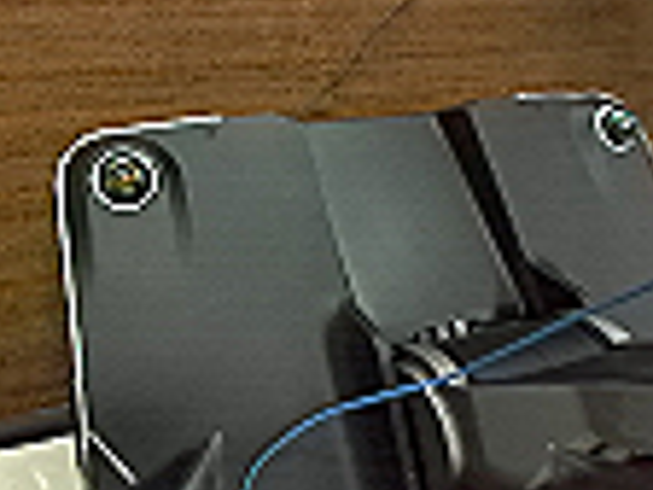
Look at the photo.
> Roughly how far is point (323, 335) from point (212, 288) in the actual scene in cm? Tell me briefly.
10.0 cm
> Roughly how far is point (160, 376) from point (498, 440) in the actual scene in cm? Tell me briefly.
24.5 cm
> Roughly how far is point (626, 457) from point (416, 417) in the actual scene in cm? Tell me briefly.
14.0 cm
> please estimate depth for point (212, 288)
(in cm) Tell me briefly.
That's 43.4 cm.
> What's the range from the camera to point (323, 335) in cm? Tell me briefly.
That's 44.3 cm.
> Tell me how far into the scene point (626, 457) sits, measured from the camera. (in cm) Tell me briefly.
Roughly 27.2 cm.
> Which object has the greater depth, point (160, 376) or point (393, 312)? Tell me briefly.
point (393, 312)
